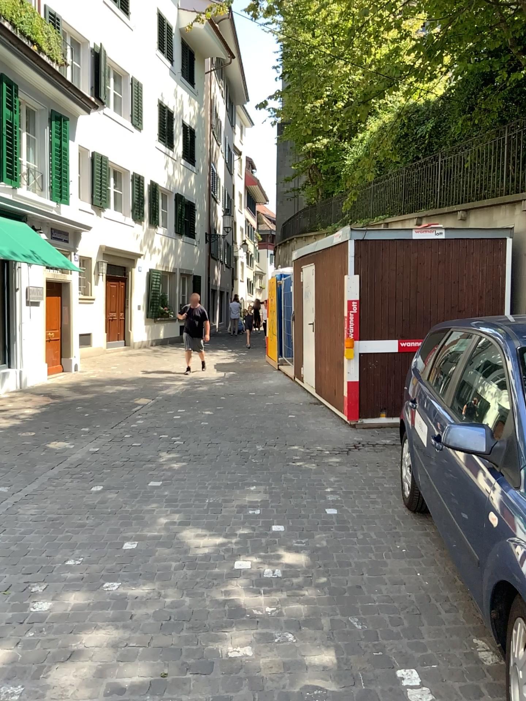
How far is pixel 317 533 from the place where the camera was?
3982 millimetres

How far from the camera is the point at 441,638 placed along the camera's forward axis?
2713mm

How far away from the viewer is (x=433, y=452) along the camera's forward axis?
3143 mm

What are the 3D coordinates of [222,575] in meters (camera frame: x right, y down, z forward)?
(-0.24, 1.32, 3.40)

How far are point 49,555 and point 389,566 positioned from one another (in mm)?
2104

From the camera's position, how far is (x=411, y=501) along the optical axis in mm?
4348

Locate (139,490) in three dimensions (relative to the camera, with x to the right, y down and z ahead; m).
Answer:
(-1.03, 1.18, 4.87)

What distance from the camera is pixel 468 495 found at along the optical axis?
248 centimetres

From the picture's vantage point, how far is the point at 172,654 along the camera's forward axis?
2607 millimetres

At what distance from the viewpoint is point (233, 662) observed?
254cm

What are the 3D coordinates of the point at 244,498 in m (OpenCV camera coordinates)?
(-0.16, 1.19, 4.66)

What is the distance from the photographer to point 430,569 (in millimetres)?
3430

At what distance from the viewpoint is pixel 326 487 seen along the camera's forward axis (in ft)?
16.1

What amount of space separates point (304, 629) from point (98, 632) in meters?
0.98

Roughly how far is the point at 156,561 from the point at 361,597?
50.0 inches
